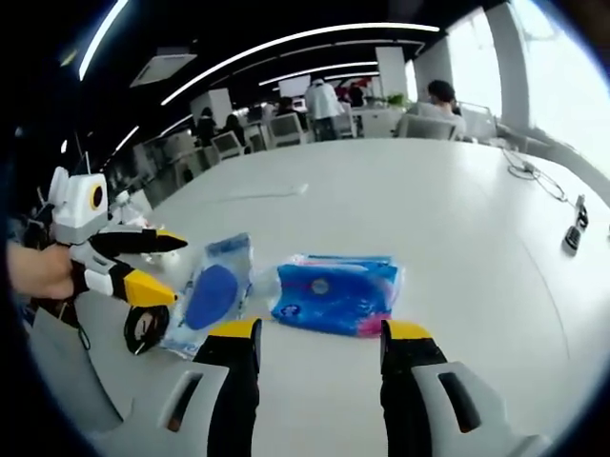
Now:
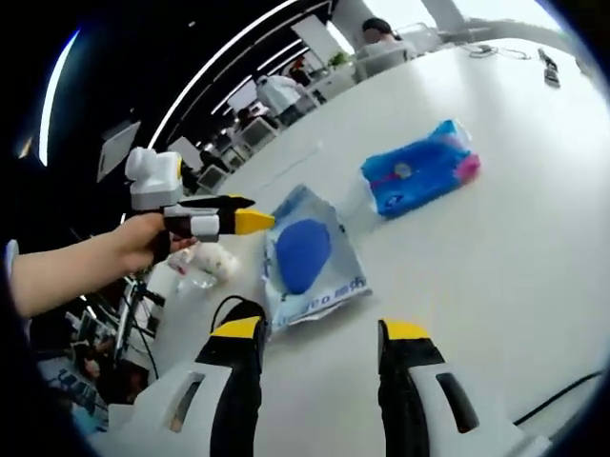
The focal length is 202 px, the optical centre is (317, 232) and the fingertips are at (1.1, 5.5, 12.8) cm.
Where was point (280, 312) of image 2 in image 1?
[172, 334]
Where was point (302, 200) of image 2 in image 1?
[239, 249]
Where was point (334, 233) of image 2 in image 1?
[237, 300]
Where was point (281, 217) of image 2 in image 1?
[219, 251]
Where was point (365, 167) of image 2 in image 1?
[283, 268]
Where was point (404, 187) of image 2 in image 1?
[308, 304]
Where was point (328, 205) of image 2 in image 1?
[249, 270]
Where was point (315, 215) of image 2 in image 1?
[237, 271]
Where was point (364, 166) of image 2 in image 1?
[283, 267]
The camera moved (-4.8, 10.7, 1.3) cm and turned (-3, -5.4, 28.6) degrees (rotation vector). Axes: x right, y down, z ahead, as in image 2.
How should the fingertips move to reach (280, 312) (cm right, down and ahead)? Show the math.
Same point in image 1: (172, 334)
Lens distortion: too large to triangulate
Estimated depth ≈ 19.6 cm
Right of the camera ≈ -3.8 cm
Down from the camera ≈ 8.4 cm
From the fingertips = (right, down, depth) - fingertips = (-3.8, 8.4, 19.6) - (1.1, 5.5, 12.8) = (-4.9, 2.9, 6.8) cm
Would the fingertips close on that exact spot? no
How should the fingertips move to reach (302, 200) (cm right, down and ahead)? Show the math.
Same point in image 1: (239, 249)
Lens distortion: small
Corrected for the turn = (239, 249) rotated by (3, 5.4, -28.6) degrees = (274, 268)
Parallax in y = 268 - 200 = 68 px
Pixels from centre = 268 - 232 = 36 px
Depth = (focal length * move down - pixels from centre * move ahead) / parallax = (202 * 10.7 - 36 * 1.3) / 68 = (2161.4 - 46.8) / 68 = 2114.6 / 68 = 31.1 cm
Right of the camera = (x - centre x) * depth / focal length = (302 - 317) * 31.1 / 202 = -2.3 cm
Down from the camera = (y - centre y) * depth / focal length = (200 - 232) * 31.1 / 202 = -4.9 cm
From the fingertips = (right, down, depth) - fingertips = (-2.3, -4.9, 31.1) - (1.1, 5.5, 12.8) = (-3.4, -10.4, 18.3) cm
Would the fingertips close on that exact spot? no
